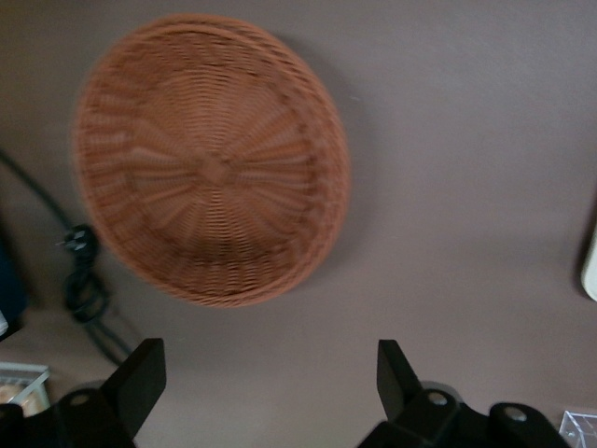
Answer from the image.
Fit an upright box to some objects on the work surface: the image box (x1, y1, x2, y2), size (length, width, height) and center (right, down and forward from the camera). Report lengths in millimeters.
round wicker basket: [74, 14, 350, 307], [284, 283, 58], [-91, -55, 390] mm

